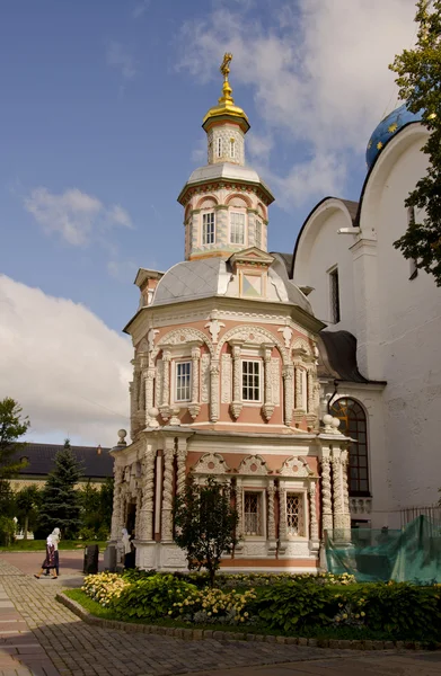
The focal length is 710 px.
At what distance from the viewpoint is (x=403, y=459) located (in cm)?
2680

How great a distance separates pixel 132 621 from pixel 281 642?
9.91 feet

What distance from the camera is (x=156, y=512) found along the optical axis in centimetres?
1933

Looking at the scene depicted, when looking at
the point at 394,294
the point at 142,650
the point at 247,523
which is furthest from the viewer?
the point at 394,294

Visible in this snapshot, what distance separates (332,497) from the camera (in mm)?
20641

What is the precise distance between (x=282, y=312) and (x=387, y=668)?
13.5 meters

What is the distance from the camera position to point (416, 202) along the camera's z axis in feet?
52.3

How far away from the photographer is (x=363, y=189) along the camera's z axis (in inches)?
1194

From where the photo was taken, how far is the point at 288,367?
71.1 feet

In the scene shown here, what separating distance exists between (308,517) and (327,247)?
17.0m

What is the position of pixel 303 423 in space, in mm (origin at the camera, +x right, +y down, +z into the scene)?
(2552, 2603, 21828)

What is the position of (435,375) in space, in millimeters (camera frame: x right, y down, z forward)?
(7807, 1369, 25875)

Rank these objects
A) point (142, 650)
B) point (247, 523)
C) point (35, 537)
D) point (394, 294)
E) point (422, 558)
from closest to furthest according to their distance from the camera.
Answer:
1. point (142, 650)
2. point (422, 558)
3. point (247, 523)
4. point (394, 294)
5. point (35, 537)

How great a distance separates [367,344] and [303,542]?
11205 mm

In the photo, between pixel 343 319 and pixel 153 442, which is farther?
pixel 343 319

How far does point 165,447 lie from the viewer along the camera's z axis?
19578 millimetres

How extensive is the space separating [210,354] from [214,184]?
23.7 ft

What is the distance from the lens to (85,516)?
167 feet

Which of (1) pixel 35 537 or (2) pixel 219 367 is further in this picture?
(1) pixel 35 537

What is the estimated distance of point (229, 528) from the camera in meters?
15.1

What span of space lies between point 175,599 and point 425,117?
1125cm

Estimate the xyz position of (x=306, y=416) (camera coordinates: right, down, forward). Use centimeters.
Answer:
(262, 240, 2183)

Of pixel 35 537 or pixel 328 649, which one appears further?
pixel 35 537
